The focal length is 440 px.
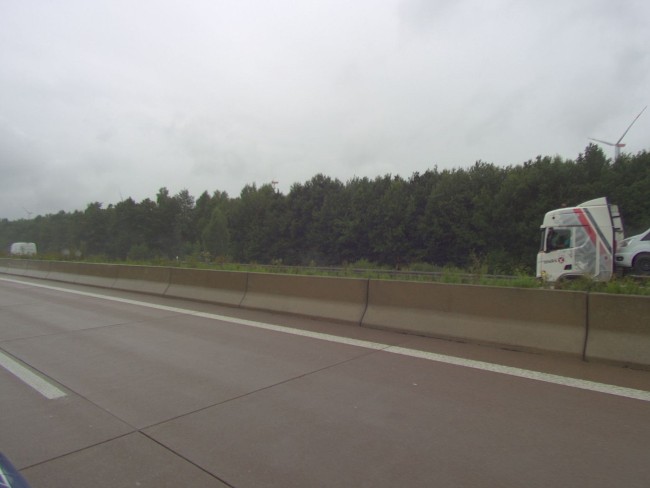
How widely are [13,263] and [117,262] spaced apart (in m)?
12.0

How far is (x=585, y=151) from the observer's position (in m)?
51.5

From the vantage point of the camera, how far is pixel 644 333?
16.5 feet

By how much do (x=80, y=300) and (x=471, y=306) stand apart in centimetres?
1090

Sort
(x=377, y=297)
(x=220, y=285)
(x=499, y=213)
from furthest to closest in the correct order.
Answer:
(x=499, y=213), (x=220, y=285), (x=377, y=297)

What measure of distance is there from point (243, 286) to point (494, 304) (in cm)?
606

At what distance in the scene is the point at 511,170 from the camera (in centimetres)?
6598

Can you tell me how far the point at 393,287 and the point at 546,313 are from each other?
248 cm

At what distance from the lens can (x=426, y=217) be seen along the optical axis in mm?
60670

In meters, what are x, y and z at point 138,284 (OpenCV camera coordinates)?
(-5.74, 1.21, 13.81)

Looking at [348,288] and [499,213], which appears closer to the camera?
[348,288]

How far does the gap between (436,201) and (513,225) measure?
36.0 ft

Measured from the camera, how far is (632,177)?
4742cm

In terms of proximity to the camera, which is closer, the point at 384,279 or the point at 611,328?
the point at 611,328

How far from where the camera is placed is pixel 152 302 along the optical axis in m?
12.2

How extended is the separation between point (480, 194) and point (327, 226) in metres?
24.3

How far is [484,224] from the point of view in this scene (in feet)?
174

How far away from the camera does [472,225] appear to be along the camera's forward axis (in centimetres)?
6053

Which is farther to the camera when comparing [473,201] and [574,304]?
[473,201]

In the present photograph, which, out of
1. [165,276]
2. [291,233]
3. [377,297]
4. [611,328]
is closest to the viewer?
[611,328]

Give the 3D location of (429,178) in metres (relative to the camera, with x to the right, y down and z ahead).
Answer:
(16.75, -10.12, 69.93)

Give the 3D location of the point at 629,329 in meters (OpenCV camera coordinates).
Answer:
(3.63, 0.99, 5.13)

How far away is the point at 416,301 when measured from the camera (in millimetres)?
7113
